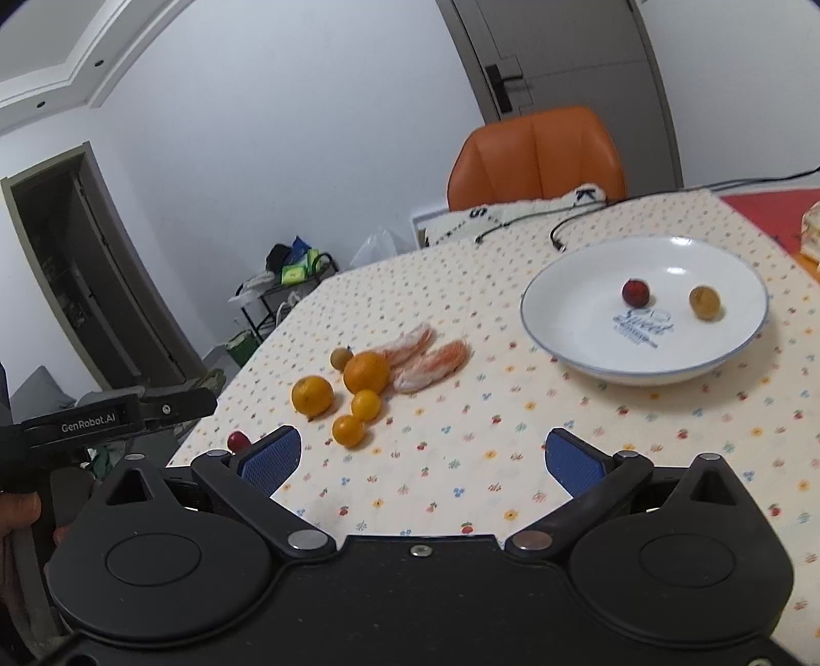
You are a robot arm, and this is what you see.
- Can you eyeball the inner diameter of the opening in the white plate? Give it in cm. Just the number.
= 19
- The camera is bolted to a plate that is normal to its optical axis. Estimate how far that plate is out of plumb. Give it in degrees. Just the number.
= 28
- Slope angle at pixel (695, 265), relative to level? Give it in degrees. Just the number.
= 44
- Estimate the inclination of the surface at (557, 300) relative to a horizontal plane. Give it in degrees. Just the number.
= 45
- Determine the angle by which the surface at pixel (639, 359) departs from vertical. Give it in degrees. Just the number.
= 89
